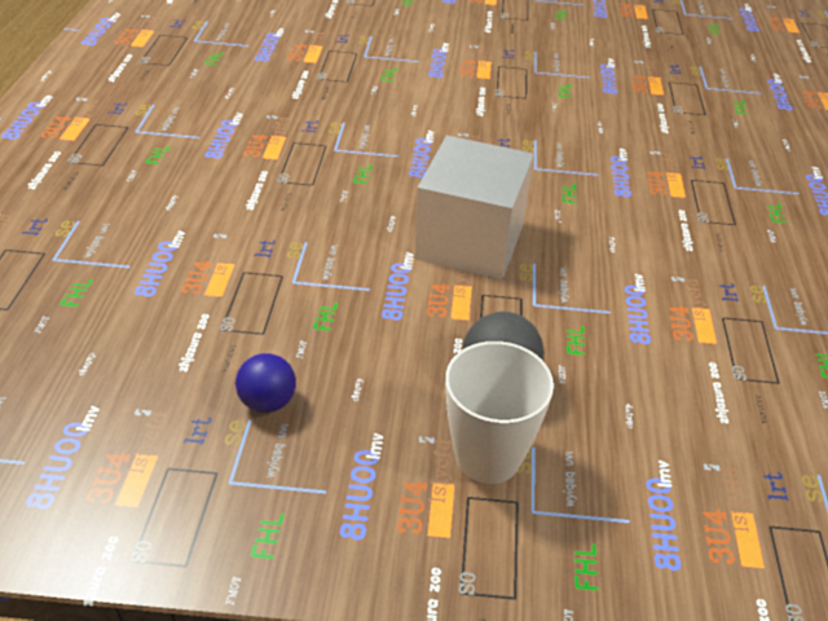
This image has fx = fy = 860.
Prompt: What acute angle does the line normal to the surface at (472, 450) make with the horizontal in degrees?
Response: 9 degrees.

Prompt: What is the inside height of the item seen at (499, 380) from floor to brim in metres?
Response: 0.071 meters.

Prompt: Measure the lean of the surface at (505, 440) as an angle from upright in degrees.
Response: 6 degrees.

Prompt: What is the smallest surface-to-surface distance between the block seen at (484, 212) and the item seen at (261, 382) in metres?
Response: 0.164 meters.

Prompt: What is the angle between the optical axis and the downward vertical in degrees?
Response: 46 degrees.

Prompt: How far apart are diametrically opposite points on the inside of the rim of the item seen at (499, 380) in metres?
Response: 0.061 meters.

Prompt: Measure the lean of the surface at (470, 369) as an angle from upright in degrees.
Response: 6 degrees.

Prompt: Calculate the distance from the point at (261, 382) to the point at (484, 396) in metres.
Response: 0.144 meters.

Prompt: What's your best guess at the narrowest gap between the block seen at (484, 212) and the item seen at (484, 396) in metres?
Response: 0.145 meters.

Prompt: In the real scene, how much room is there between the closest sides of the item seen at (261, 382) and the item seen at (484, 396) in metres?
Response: 0.107 meters.

